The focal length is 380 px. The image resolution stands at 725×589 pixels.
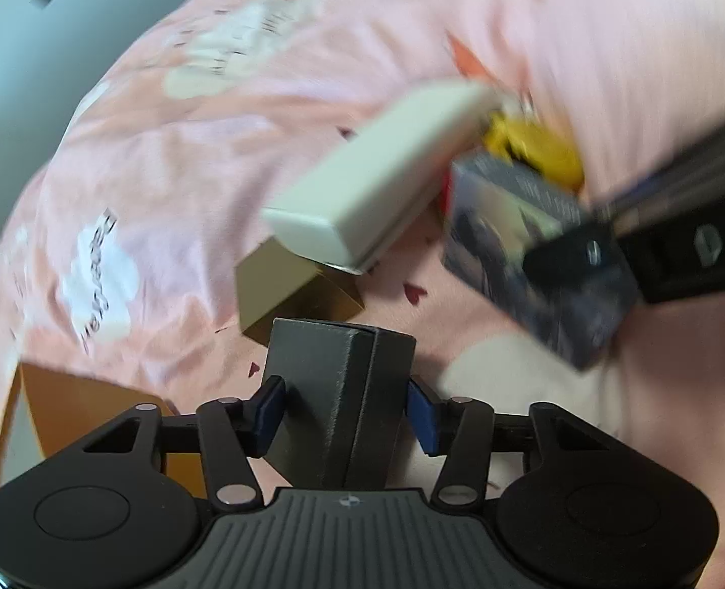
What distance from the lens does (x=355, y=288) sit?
20.2 cm

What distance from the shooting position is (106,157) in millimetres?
302

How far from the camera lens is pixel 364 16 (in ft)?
0.89

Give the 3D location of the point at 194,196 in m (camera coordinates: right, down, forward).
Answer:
(-0.126, -0.074, 0.258)

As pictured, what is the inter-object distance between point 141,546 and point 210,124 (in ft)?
1.03

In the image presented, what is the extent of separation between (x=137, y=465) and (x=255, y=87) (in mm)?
318

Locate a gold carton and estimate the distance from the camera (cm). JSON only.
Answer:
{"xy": [292, 291], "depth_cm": 19.0}

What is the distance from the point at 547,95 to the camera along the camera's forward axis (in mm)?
176

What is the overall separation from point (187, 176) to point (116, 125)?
0.17 metres

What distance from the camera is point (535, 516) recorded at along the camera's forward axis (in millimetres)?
51

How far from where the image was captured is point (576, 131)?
0.15 metres

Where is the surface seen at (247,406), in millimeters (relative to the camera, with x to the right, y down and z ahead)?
(-36, 36, 113)

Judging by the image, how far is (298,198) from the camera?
17.5 centimetres

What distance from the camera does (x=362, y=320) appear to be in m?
0.20

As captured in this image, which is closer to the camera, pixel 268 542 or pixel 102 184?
pixel 268 542

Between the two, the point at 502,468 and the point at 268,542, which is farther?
the point at 502,468

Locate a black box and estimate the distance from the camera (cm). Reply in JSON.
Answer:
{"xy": [342, 402], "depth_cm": 12.9}

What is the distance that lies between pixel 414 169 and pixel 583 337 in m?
0.11

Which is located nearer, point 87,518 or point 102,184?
point 87,518
